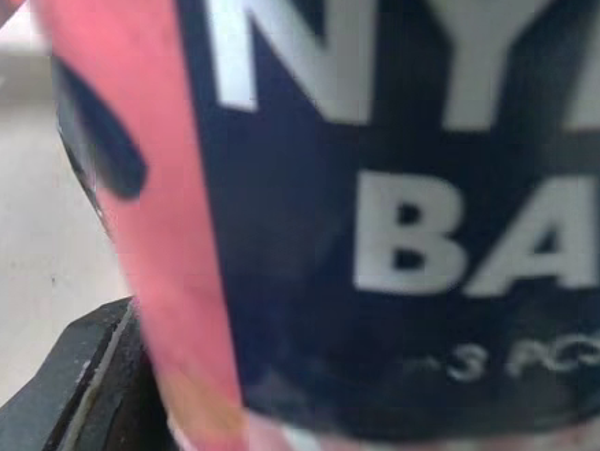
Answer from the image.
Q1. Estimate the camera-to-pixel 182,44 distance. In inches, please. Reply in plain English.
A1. Pixel 182,44 is at a depth of 1.5 inches.

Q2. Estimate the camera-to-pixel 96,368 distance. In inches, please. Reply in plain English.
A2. Pixel 96,368 is at a depth of 2.5 inches.

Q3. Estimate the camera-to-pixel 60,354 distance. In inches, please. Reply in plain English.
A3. Pixel 60,354 is at a depth of 2.6 inches.

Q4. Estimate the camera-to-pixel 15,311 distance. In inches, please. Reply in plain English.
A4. Pixel 15,311 is at a depth of 4.7 inches.

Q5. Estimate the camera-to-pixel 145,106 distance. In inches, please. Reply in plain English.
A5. Pixel 145,106 is at a depth of 1.6 inches.

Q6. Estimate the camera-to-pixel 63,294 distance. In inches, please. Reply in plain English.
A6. Pixel 63,294 is at a depth of 4.8 inches.

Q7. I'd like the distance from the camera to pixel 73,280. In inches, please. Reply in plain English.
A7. The camera sees pixel 73,280 at a depth of 5.0 inches.

